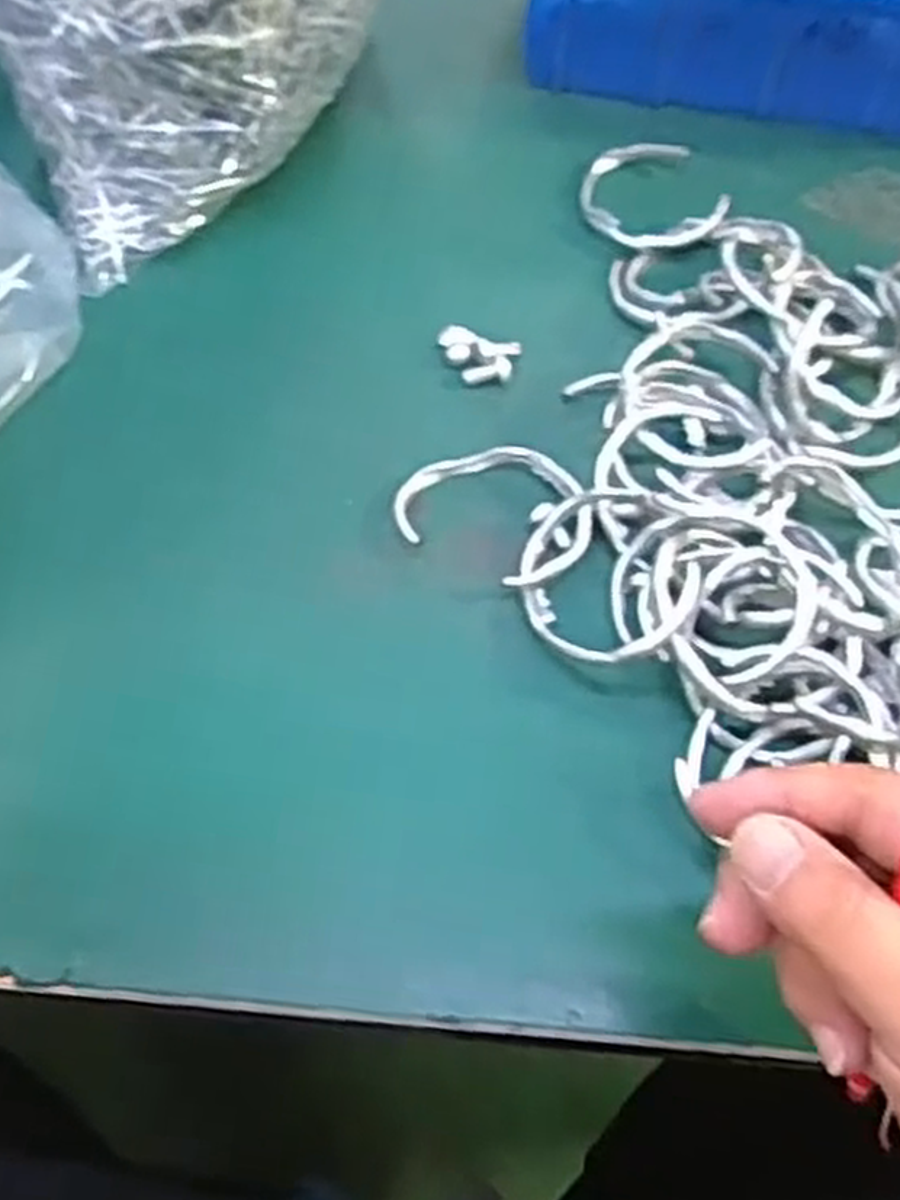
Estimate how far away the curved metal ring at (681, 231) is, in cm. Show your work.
Opposite edges: (578, 199), (730, 199)
Physical size ≈ 6.5 cm
Apparent size = 730 - 578 = 152 px
Focal length ≈ 1130 px
Depth = focal length · physical size / apparent size = 1130 · 6.5 / 152 = 48.3 cm
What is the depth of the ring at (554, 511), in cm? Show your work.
Opposite edges: (399, 485), (592, 543)
Physical size ≈ 7.2 cm
Apparent size = √((592 - 399)² + (543 - 485)²) = 202 px
Depth = focal length · physical size / apparent size = 1130 · 7.2 / 202 = 40.3 cm
